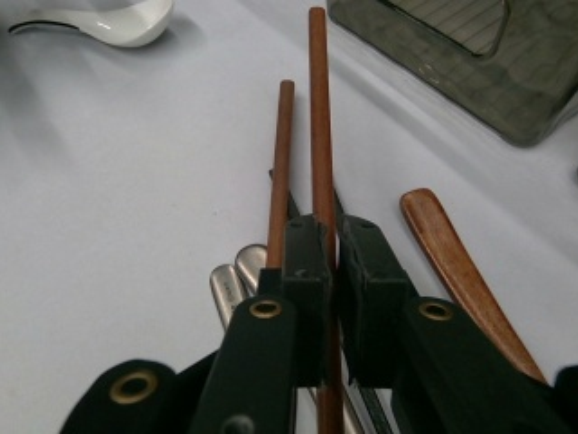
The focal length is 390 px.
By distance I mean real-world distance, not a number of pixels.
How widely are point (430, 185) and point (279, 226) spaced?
0.239 feet

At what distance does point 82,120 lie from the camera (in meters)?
0.23

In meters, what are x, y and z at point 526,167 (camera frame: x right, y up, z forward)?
(0.108, 0.023, 0.178)

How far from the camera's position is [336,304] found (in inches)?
3.42

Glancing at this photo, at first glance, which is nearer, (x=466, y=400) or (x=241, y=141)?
(x=466, y=400)

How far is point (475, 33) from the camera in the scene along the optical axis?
166 millimetres

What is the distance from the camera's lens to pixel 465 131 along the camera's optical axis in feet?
0.63

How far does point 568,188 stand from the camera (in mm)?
171

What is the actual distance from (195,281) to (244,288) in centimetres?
2.3

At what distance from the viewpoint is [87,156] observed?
213 millimetres

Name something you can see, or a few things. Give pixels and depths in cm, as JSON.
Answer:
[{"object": "brown chopstick", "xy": [318, 109], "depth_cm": 11.5}]

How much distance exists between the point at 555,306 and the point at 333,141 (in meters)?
0.12

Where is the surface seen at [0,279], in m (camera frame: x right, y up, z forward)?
(-0.134, -0.029, 0.181)

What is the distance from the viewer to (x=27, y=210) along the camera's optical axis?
19.9 centimetres

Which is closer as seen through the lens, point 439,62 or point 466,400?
point 466,400

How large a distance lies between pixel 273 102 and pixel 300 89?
1.7 cm

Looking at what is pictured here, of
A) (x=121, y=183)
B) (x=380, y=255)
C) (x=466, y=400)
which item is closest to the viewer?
(x=466, y=400)

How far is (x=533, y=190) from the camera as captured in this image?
172 mm
